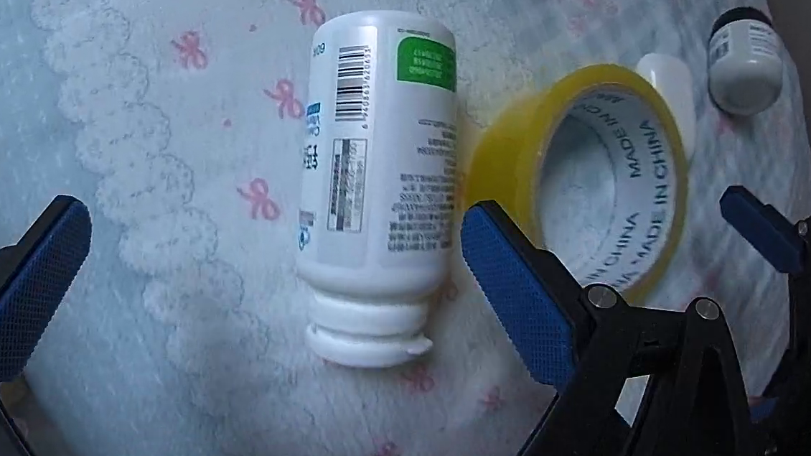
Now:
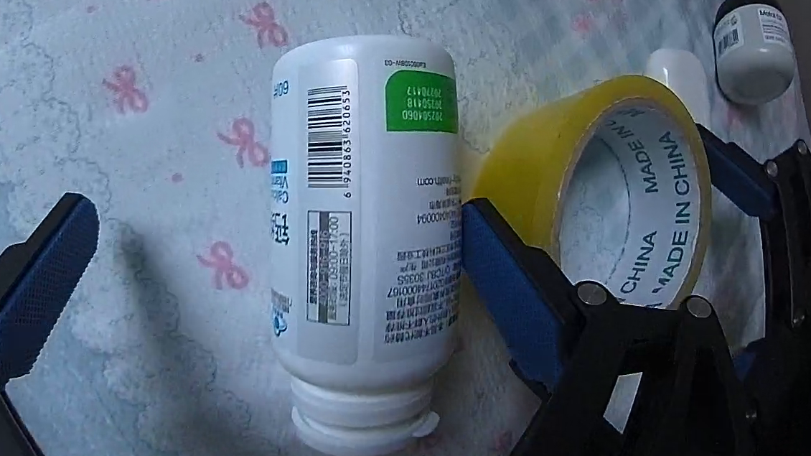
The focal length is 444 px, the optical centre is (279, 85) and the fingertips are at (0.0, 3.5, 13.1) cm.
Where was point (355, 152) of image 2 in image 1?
[373, 94]
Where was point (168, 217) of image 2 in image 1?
[217, 156]
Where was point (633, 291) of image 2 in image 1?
[615, 265]
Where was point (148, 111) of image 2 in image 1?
[207, 68]
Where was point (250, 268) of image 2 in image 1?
[282, 203]
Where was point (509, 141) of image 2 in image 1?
[505, 121]
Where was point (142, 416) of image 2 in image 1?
[172, 337]
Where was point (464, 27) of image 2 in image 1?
[471, 20]
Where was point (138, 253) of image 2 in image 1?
[188, 184]
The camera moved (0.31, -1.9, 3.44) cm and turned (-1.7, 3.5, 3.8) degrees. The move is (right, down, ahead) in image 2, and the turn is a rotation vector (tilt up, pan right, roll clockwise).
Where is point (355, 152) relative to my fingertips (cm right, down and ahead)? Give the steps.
Match in image 1: (373, 94)
Lens distortion: small
Corrected for the turn = (373, 94) rotated by (1.7, -3.5, -3.8) degrees = (345, 76)
Disparity in y = 76 - 152 = -76 px
Pixels from centre = 76 - 85 = -9 px
Depth = (focal length * move down - pixels from centre * move ahead) / disparity = (444 * (-1.9) - (-9) * 3.44) / (-76) = (-843.6 - (-30.96)) / (-76) = -812.64 / (-76) = 10.7 cm
Right of the camera = (x - centre x) * depth / focal length = (355 - 279) * 10.7 / 444 = 1.8 cm
Down from the camera = (y - centre y) * depth / focal length = (152 - 85) * 10.7 / 444 = 1.6 cm
Offset = (right, down, depth) - fingertips = (1.8, 1.6, 10.7) - (0.0, 3.5, 13.1) = (1.8, -1.9, -2.4) cm
Would closing now pinch that exact spot? no
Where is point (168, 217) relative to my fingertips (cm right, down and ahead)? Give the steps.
Match in image 1: (217, 156)
Lens distortion: too large to triangulate
Estimated depth: about 13.8 cm
Right of the camera: about -3.6 cm
Down from the camera: about 4.4 cm
Offset = (right, down, depth) - fingertips = (-3.6, 4.4, 13.8) - (0.0, 3.5, 13.1) = (-3.6, 0.9, 0.7) cm
Would closing now pinch that exact spot? maybe
